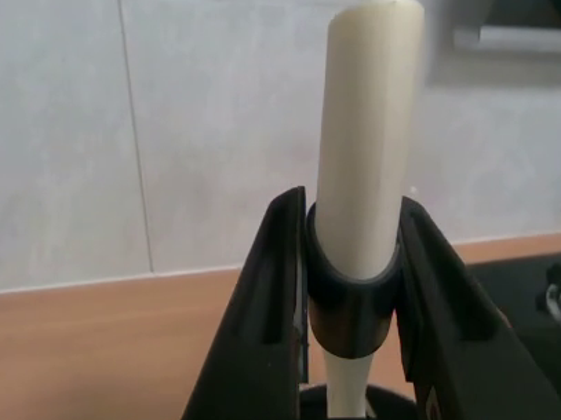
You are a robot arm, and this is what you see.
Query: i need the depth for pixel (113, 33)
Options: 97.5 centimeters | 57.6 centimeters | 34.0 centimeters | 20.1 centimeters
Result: 57.6 centimeters
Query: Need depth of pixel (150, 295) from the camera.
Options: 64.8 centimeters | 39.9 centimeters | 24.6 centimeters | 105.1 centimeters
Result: 64.8 centimeters
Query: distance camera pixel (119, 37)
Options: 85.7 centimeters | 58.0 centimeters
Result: 58.0 centimeters
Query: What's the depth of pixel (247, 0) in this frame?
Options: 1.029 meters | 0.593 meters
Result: 0.593 meters
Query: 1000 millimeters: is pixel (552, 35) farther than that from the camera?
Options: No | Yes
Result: No
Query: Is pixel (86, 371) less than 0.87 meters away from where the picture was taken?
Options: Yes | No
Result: Yes
